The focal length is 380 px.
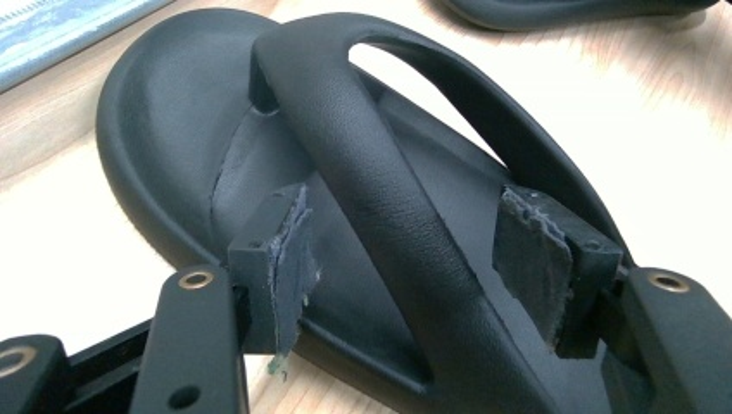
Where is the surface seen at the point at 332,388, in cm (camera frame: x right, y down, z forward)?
(-1.2, 6.5, 13.3)

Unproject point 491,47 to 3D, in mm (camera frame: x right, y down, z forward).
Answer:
(78, -100, 233)

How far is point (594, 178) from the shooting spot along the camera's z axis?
0.208m

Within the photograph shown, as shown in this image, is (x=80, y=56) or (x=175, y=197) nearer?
(x=175, y=197)

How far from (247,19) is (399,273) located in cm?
13.6

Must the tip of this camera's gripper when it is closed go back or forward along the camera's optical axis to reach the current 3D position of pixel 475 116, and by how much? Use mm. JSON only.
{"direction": "forward", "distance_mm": 31}

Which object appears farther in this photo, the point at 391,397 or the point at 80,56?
the point at 80,56

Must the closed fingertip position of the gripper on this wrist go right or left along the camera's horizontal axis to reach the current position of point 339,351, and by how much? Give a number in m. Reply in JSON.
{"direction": "left", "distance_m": 0.018}

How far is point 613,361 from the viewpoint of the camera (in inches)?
2.61

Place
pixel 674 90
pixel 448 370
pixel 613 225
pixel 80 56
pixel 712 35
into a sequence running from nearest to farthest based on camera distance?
1. pixel 448 370
2. pixel 613 225
3. pixel 80 56
4. pixel 674 90
5. pixel 712 35

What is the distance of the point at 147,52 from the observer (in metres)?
0.149

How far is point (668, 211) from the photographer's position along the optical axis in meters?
0.211

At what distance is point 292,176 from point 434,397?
0.299 ft

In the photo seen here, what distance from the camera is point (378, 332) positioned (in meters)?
0.119

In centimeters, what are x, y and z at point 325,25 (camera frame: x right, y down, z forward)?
(-1.4, -6.1, 12.5)

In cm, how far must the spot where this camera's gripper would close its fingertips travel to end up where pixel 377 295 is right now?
2.6

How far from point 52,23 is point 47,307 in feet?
0.397

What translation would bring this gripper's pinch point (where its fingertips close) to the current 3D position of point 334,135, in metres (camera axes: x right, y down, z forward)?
(-0.019, -0.028, -0.007)

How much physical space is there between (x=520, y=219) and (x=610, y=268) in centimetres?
2.4

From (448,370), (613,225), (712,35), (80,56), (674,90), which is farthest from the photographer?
(712,35)

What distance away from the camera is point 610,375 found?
0.067 metres

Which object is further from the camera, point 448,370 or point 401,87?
point 401,87

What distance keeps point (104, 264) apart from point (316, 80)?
0.099 m

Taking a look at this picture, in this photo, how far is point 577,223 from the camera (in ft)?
0.261

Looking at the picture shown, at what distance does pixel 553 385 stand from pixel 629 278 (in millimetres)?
63

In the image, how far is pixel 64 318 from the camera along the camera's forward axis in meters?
0.122

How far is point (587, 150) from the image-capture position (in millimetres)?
215
